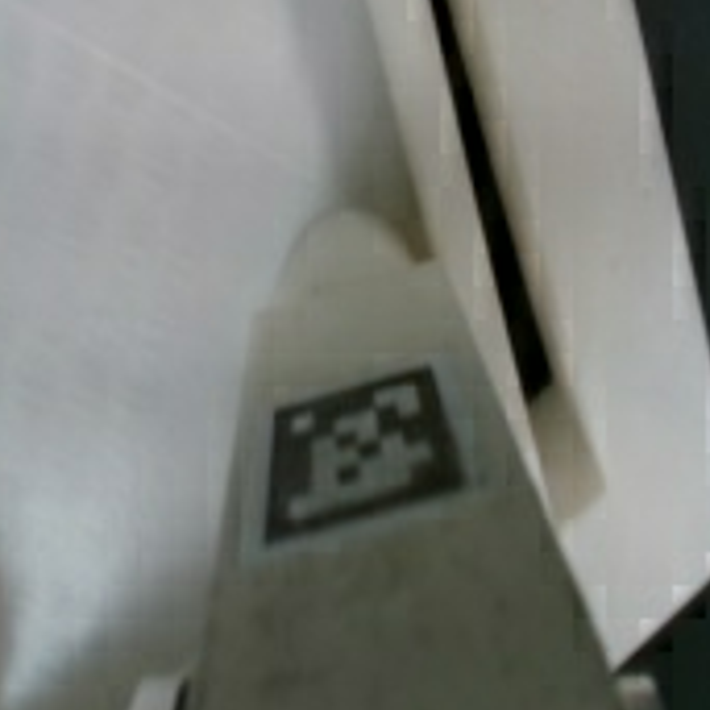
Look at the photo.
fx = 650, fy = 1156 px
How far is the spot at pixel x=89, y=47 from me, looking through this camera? ~120mm
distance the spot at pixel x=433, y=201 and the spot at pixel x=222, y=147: ~42mm
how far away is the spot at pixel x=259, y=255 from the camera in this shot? ~128mm
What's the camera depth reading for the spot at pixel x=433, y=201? ~106mm
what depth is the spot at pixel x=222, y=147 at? ~124mm
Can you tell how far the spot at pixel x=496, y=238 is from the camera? ~110mm
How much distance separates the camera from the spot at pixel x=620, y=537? ~121mm
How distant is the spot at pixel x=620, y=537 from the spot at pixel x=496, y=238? ~40mm
